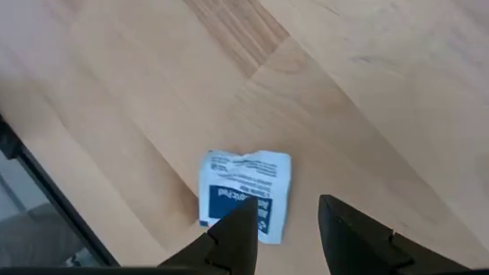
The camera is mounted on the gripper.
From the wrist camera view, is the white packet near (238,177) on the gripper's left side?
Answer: yep
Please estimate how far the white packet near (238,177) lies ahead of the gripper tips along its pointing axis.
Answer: The white packet near (238,177): 0.038 meters.
